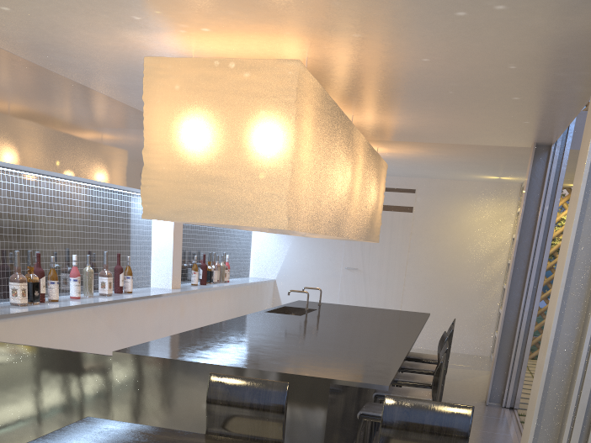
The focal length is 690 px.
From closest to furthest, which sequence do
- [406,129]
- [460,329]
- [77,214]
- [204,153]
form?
[204,153]
[77,214]
[406,129]
[460,329]

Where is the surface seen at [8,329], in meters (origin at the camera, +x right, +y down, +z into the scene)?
(-0.96, 0.34, 2.31)

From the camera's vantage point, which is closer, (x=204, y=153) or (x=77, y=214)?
(x=204, y=153)

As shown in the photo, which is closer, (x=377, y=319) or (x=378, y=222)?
(x=377, y=319)

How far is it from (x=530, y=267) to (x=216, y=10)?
84.8 inches

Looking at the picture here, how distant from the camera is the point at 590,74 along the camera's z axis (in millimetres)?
2256

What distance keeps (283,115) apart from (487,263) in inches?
145

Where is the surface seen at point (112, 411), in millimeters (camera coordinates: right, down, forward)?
(-552, 545, 2020)

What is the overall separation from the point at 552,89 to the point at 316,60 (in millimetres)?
755

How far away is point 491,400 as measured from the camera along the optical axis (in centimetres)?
355

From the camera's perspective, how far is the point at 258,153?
6.80ft

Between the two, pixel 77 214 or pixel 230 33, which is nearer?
pixel 230 33

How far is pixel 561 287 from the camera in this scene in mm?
1702

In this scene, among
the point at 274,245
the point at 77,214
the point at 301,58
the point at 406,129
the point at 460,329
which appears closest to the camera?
the point at 301,58

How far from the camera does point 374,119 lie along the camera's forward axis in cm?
325

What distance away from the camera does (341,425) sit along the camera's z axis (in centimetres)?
219

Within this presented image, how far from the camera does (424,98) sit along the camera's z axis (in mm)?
2754

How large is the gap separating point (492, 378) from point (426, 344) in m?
1.97

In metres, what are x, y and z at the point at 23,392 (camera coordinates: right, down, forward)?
(-0.85, 0.50, 2.09)

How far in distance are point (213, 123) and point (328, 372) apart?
746mm

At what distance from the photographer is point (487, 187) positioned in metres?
5.43

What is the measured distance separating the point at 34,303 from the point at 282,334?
0.95 metres

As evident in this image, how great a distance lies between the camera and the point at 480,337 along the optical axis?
5369 mm
